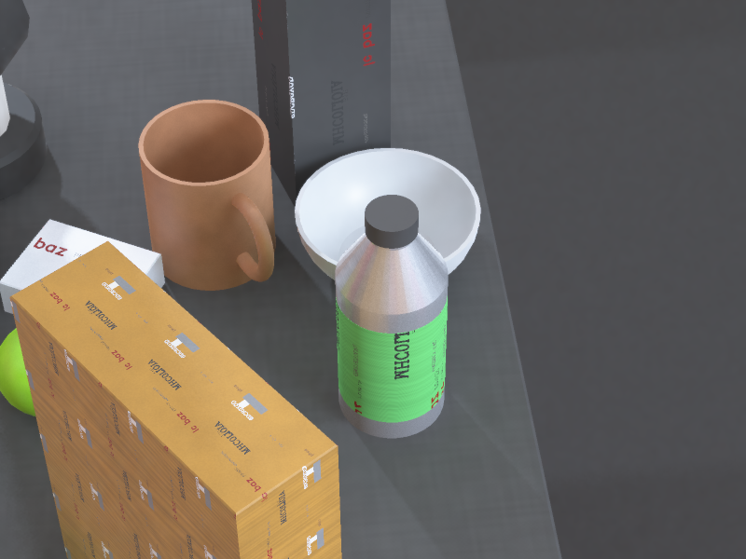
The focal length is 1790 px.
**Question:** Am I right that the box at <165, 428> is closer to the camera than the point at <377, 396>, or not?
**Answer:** yes

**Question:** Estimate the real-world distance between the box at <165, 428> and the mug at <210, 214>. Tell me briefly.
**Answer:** About 331 millimetres, straight-line.

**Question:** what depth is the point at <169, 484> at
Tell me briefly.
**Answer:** Roughly 823 millimetres from the viewpoint.

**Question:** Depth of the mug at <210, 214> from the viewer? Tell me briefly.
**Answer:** 1123 millimetres, roughly.

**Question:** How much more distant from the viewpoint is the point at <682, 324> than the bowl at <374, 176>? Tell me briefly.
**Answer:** By about 798 millimetres.

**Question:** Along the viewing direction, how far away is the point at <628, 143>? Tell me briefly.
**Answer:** About 2218 millimetres.

